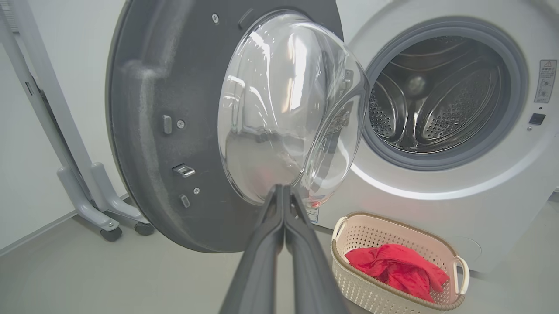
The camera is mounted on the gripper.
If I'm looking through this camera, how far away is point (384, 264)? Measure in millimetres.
It's 475 millimetres away.
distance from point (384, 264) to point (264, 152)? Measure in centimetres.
About 41.1 centimetres, straight-line.
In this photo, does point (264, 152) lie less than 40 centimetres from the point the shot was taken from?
Yes
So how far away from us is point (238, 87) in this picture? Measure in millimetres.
Depth: 227 millimetres.
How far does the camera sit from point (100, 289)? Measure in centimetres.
51.2 centimetres from the camera.
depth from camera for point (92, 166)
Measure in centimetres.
About 69.7 centimetres.
